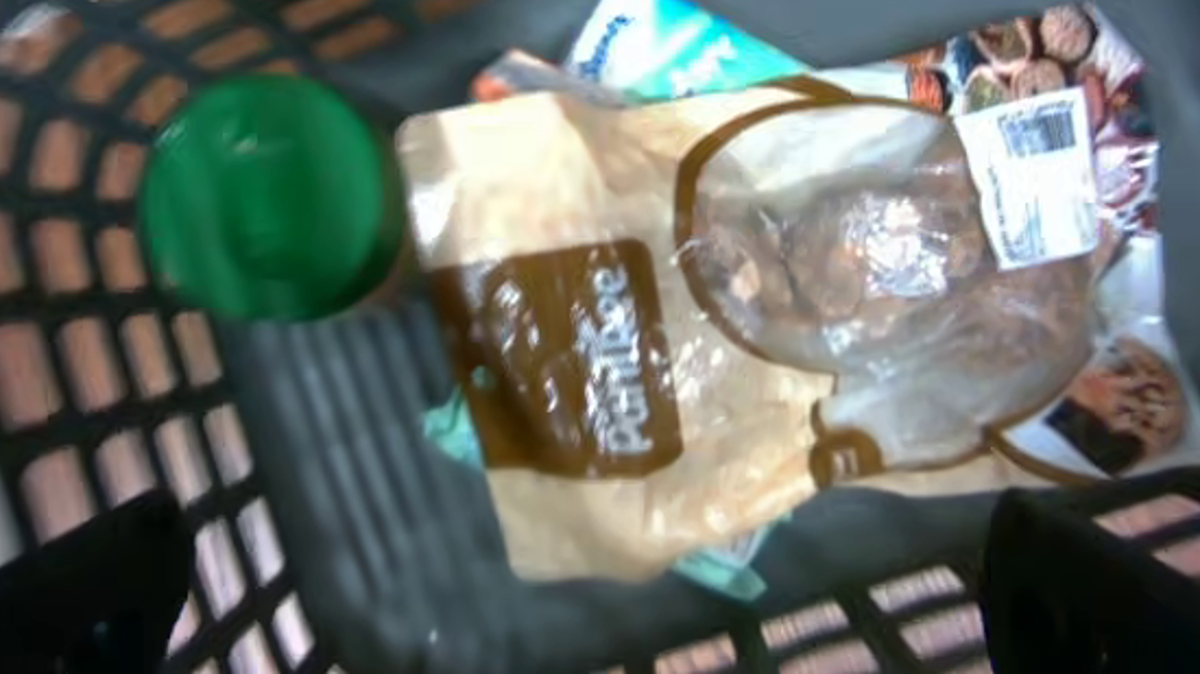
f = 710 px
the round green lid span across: 68 millimeters.
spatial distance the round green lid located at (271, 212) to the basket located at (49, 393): 77 millimeters.
